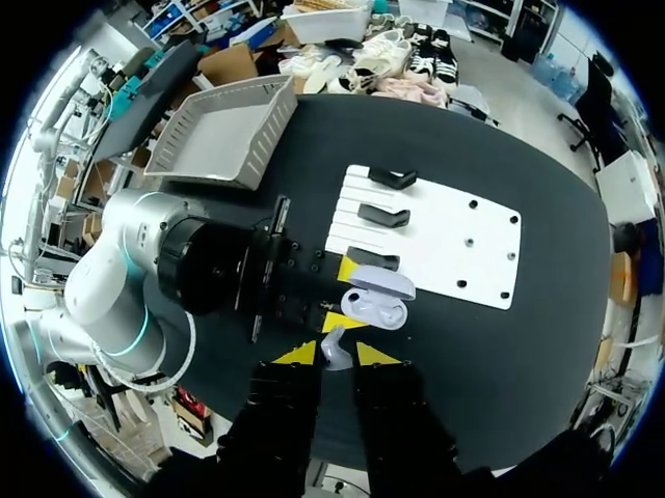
[request] Could you check if the spot at <158, 210> is closer to the camera than 88 millimeters? Yes or no?
[reply] no
[request] What's the range from the camera to the spot at <192, 195>?
[reply] 388 millimeters
[request] What distance is there between the spot at <256, 259> and the spot at <192, 195>?
[reply] 357 millimeters
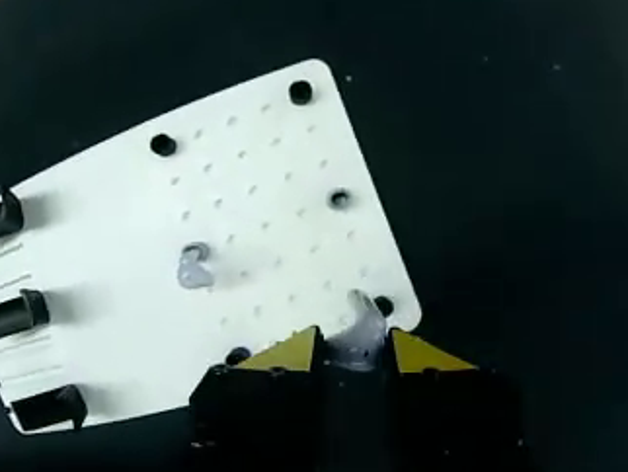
[request] Could you check if the spot at <426, 137> is closer to the camera than 96 millimeters? Yes or no?
[reply] no
[request] What's the range from the camera to the spot at <71, 30>?
[reply] 227 millimeters
[request] What distance is there between the spot at <400, 157> and the spot at <426, 137>?
[reply] 19 millimeters
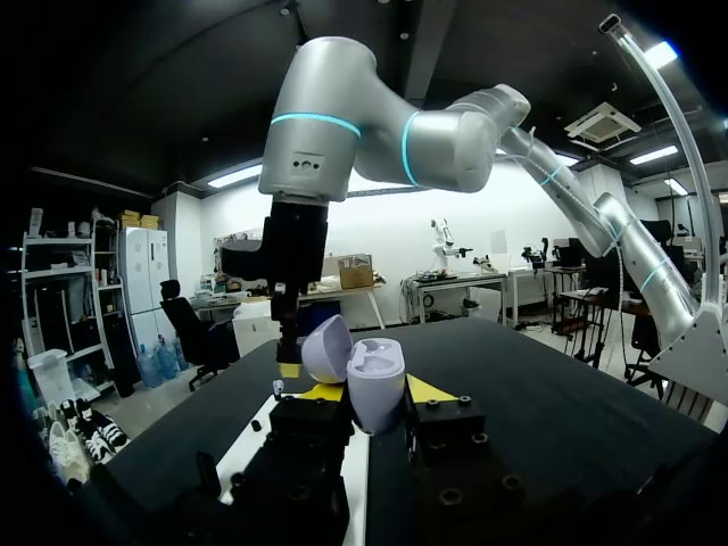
[request] Could you check if the spot at <269, 228> is closer to the camera than 100 millimeters? Yes or no?
[reply] no
[request] What's the range from the camera to the pale lavender case @ <374, 388>?
[reply] 95 millimeters
[request] What distance is there between the pale lavender case @ <374, 388> and the spot at <378, 201>?
[reply] 3209 millimeters
